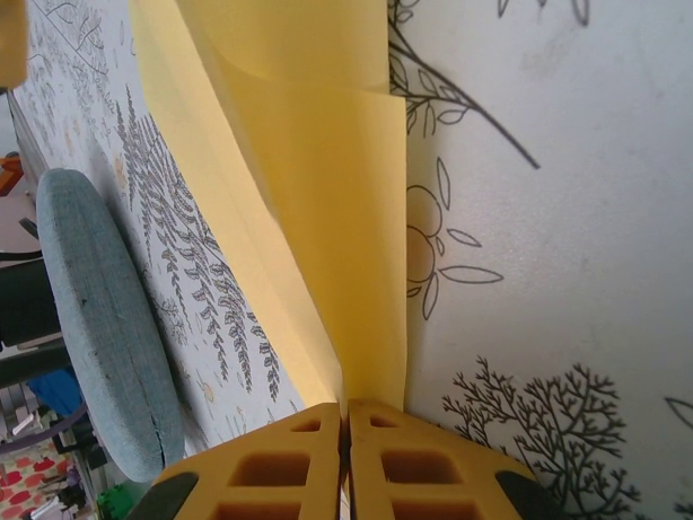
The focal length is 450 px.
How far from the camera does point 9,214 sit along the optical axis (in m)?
0.511

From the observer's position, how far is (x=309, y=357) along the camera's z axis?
9.9 centimetres

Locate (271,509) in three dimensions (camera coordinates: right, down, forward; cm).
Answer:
(-1.0, 3.3, 5.9)

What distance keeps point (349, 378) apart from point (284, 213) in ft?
0.113

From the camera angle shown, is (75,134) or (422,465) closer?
(422,465)

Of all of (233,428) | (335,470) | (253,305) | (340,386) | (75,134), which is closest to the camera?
(335,470)

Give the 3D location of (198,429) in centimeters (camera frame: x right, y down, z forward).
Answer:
(-7.1, 8.1, 21.2)

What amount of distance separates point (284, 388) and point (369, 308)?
0.184 ft

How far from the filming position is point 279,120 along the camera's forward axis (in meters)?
0.076

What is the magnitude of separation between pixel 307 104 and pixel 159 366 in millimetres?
171

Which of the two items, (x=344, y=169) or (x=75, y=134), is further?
(x=75, y=134)

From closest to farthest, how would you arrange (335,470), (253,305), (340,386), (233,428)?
(335,470) → (340,386) → (253,305) → (233,428)

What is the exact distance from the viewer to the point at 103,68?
0.183 m

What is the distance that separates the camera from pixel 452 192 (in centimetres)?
6.4

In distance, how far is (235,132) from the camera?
83mm

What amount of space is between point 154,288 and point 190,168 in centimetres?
10.9

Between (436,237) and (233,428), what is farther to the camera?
(233,428)

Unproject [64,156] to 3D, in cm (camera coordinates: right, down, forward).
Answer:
(-20.1, -7.4, 31.3)

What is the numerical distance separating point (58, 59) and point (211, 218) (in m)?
0.205

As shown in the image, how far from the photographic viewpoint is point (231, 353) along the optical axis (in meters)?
0.150

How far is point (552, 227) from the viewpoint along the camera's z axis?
0.054 metres

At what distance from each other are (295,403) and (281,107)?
8.0cm

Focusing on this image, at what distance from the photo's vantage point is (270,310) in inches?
4.31
